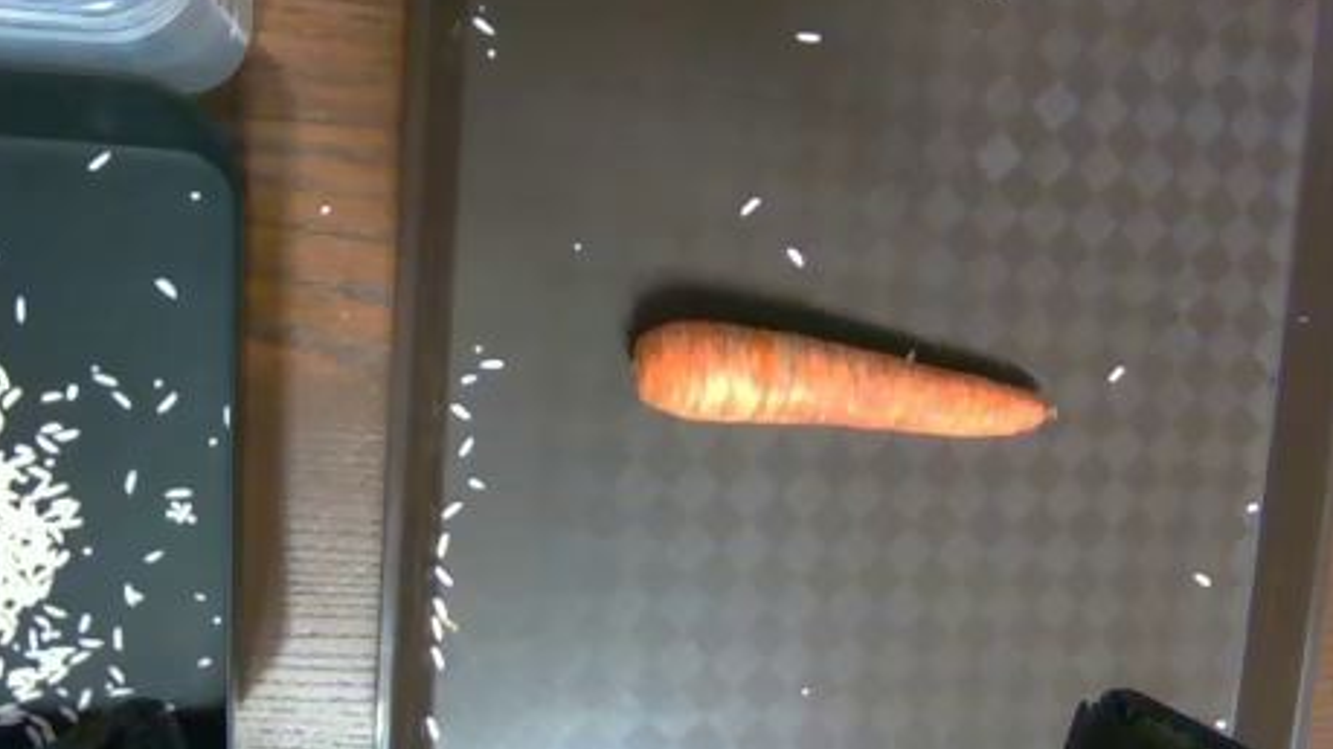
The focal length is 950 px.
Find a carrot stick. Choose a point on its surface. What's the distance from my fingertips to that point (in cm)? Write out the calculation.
Where the fingertips would meet: pixel (613, 747), depth ≈ 9.5 cm
Carrot stick: pixel (721, 373), depth ≈ 26.4 cm
Ahead = object depth - fingertip depth = 26.4 - 9.5 = 16.9 cm
Right of the fingertips ≈ 2.9 cm
Down from the fingertips ≈ -4.5 cm
Distance = sqrt(ahead^2 + right^2 + down^2) = sqrt(16.9^2 + 2.9^2 + (-4.5)^2) = 17.7 cm
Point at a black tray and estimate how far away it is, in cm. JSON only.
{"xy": [890, 120], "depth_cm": 28.2}
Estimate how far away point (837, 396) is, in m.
0.28
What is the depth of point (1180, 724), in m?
0.08
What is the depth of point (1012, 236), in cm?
29.1
